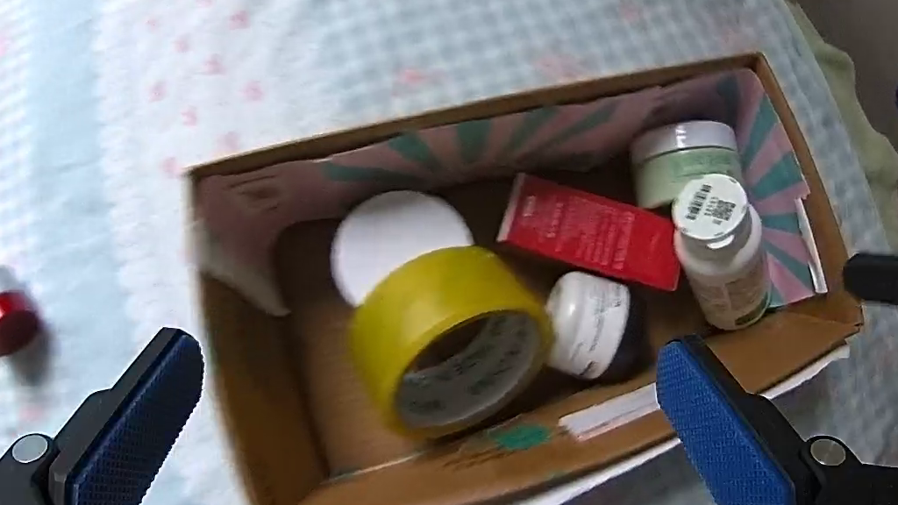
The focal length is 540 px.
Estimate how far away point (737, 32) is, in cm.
39.4
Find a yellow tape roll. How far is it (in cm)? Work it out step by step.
Pixel: (463, 293)
Opposite edges: (365, 382), (533, 295)
Span in pixels = √((533 − 365)² + (382 − 295)²) = 189 px
Real span ≈ 9.0 cm
Distance from the camera = focal length × real span / span in pixels = 540 × 9.0 / 189 = 25.7 cm
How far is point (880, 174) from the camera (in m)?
0.366
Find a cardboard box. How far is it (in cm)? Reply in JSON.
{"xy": [322, 466], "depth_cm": 28.0}
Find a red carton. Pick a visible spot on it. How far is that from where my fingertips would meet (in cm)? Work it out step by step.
Where the fingertips would meet: pixel (427, 328), depth ≈ 13.1 cm
Red carton: pixel (565, 225), depth ≈ 29.4 cm
Forward = object depth − fingertip depth = 29.4 − 13.1 = 16.3 cm
Right of the fingertips ≈ 7.6 cm
Down from the fingertips ≈ -1.4 cm
Straight-line distance = √(forward² + right² + down²) = √(16.3² + 7.6² + (-1.4)²) = 18.0 cm
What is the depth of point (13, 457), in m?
0.064
